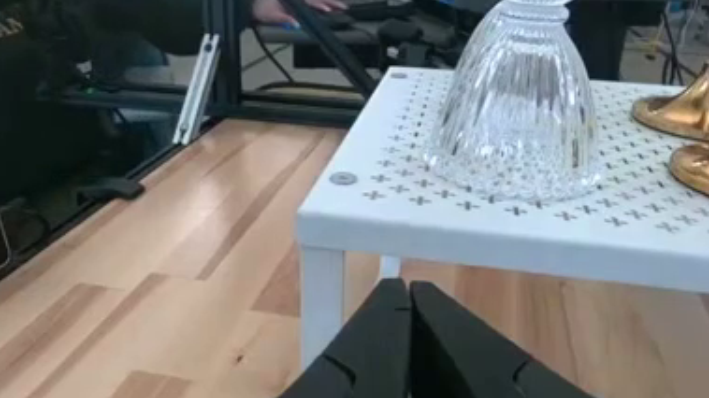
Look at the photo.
I'd like the distance from the camera to the surface at [530, 380]. Report lengths in inches. Just the number.

2.7

What distance separates the surface at [524, 32] from the camera (inches)? Just the number.

8.5

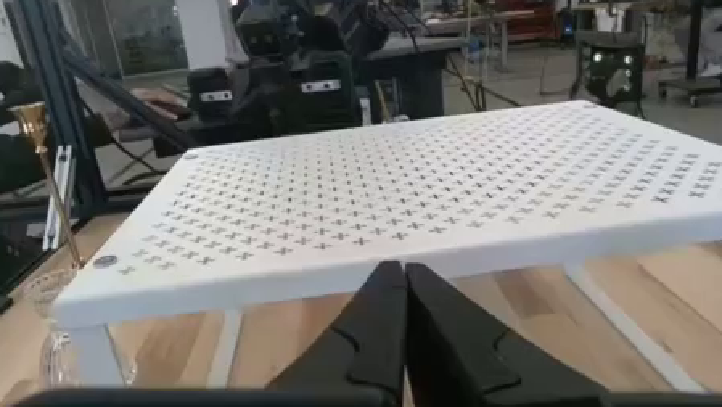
I'd like the distance from the camera to the surface at [526, 135]. Report lengths in inches. Just the number.

12.9

What distance separates the surface at [299, 243] from the camera (inches)? Just the number.

8.5

